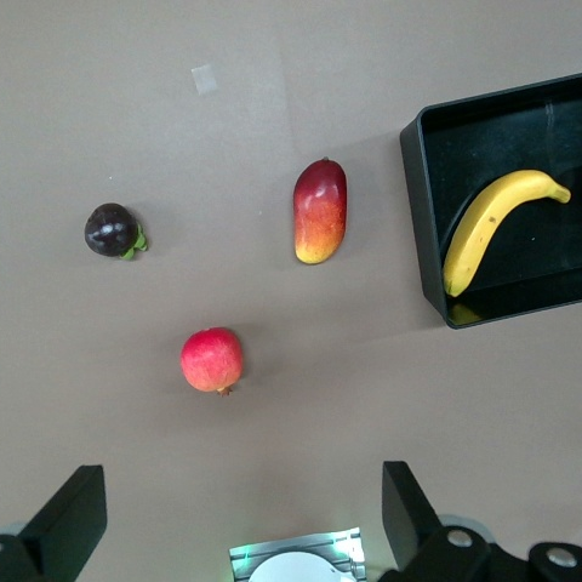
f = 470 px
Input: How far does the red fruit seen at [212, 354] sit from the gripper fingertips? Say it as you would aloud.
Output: Four hundred three millimetres
